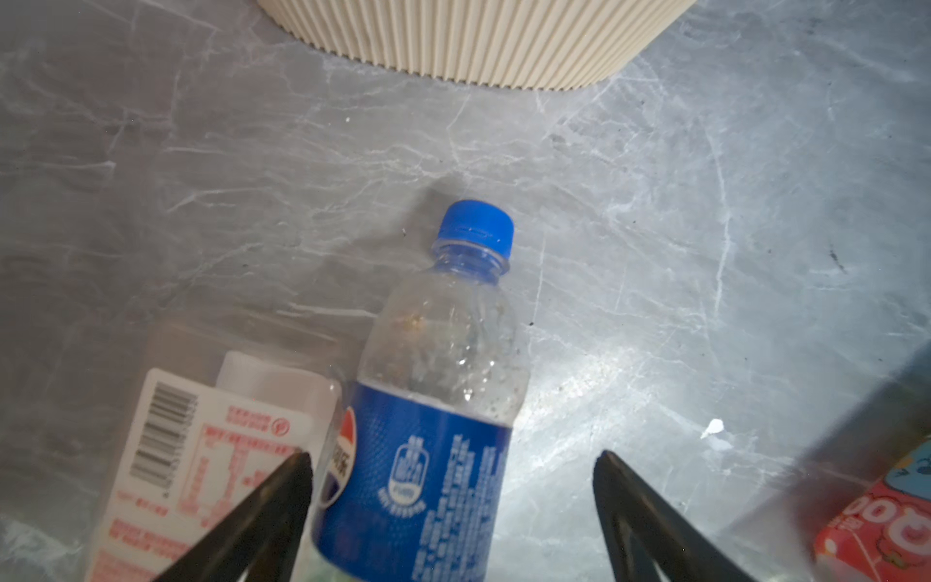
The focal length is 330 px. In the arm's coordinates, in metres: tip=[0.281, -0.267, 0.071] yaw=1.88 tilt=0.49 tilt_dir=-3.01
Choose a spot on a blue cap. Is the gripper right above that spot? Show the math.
Blue cap: at (476, 223)
Spot straight below the gripper: (451, 474)
Gap right in the image ~ 0.013 m
Gap up in the image ~ 0.074 m
Image right, in the arm's axes = (cos(yaw), sin(yaw)) = (cos(1.88), sin(1.88)) = (-0.304, 0.953)
Image up, in the arm's axes = (-sin(yaw), cos(yaw)) = (-0.953, -0.304)
Move = gap right * image right + gap up * image up = 0.013 * (-0.304, 0.953) + 0.074 * (-0.953, -0.304) = (-0.074, -0.010) m
Goal = tip + move = (0.281, -0.267) + (-0.074, -0.010) = (0.207, -0.277) m
Distance to move = sqrt((-0.074)**2 + (-0.010)**2) = 0.075 m
Lined up (within 0.02 m)? 0.075 >= 0.02, so no
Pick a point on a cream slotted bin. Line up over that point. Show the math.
Cream slotted bin: at (499, 43)
Spot straight below the gripper: (451, 474)
Gap right in the image ~ 0.021 m
Gap up in the image ~ 0.136 m
Image right, in the arm's axes = (cos(yaw), sin(yaw)) = (cos(1.88), sin(1.88)) = (-0.304, 0.953)
Image up, in the arm's axes = (-sin(yaw), cos(yaw)) = (-0.953, -0.304)
Move = gap right * image right + gap up * image up = 0.021 * (-0.304, 0.953) + 0.136 * (-0.953, -0.304) = (-0.136, -0.021) m
Goal = tip + move = (0.281, -0.267) + (-0.136, -0.021) = (0.145, -0.288) m
Distance to move = sqrt((-0.136)**2 + (-0.021)**2) = 0.138 m
Lined up before moving (within 0.02 m)? 0.138 >= 0.02, so no
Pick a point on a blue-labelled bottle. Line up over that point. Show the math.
Blue-labelled bottle: at (412, 474)
Spot straight below the gripper: (451, 474)
Gap right in the image ~ -0.011 m
Gap up in the image ~ 0.004 m
Image right, in the arm's axes = (cos(yaw), sin(yaw)) = (cos(1.88), sin(1.88)) = (-0.304, 0.953)
Image up, in the arm's axes = (-sin(yaw), cos(yaw)) = (-0.953, -0.304)
Move = gap right * image right + gap up * image up = -0.011 * (-0.304, 0.953) + 0.004 * (-0.953, -0.304) = (0.000, -0.012) m
Goal = tip + move = (0.281, -0.267) + (0.000, -0.012) = (0.281, -0.279) m
Distance to move = sqrt(0.000**2 + (-0.012)**2) = 0.012 m
Lined up before moving (within 0.02 m)? 0.012 < 0.02, so yes
